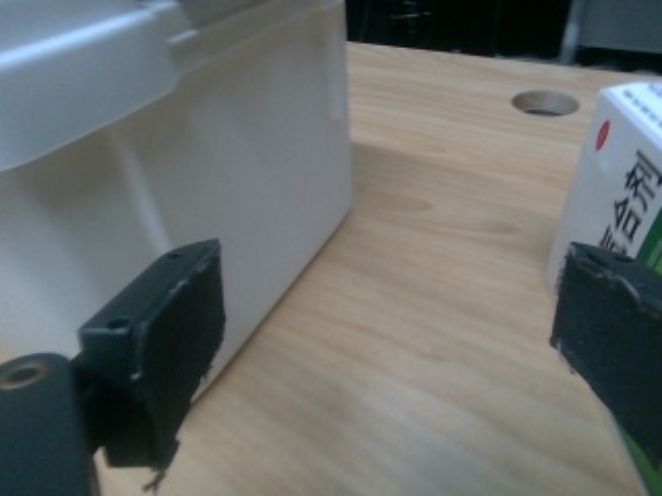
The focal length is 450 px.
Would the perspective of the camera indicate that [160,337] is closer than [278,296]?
Yes

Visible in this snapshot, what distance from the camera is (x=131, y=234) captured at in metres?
0.124

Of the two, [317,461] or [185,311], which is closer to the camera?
[185,311]

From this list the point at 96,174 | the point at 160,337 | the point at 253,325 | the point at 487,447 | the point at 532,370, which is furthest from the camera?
the point at 253,325

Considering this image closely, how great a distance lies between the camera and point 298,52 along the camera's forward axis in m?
0.164

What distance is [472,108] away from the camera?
35.0 cm

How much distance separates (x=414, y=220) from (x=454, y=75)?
219 mm

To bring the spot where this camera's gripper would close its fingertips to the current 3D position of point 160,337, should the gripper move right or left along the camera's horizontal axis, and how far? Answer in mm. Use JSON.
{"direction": "left", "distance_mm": 39}

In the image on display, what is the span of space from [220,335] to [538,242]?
0.187 metres

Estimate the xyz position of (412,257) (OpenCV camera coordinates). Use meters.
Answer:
(0.042, 0.005, 0.227)

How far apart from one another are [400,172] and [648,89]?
0.521 feet

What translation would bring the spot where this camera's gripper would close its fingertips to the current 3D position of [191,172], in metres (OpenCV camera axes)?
(-0.054, -0.029, 0.023)

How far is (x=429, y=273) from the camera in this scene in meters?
0.217

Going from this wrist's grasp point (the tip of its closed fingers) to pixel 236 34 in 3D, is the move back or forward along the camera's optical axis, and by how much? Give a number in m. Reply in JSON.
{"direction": "forward", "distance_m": 0.018}

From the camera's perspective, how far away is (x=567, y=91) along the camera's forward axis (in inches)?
14.10

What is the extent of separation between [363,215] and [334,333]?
0.276ft

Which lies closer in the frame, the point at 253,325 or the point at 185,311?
the point at 185,311

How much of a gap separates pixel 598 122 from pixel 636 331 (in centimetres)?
10.5

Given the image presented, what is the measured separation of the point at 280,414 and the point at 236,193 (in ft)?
0.274

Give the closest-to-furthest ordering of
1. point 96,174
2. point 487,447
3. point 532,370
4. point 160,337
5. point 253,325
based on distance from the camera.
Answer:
point 160,337 < point 96,174 < point 487,447 < point 532,370 < point 253,325

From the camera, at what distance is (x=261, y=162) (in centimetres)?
16.5

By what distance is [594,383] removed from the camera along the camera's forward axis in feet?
0.269

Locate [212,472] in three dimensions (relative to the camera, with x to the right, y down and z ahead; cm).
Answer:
(-4.1, 7.7, 15.5)

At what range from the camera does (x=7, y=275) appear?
122mm

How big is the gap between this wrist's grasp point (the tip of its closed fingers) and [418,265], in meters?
0.115

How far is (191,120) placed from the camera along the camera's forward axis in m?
0.129

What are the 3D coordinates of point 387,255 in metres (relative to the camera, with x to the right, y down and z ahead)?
(0.029, 0.004, 0.230)
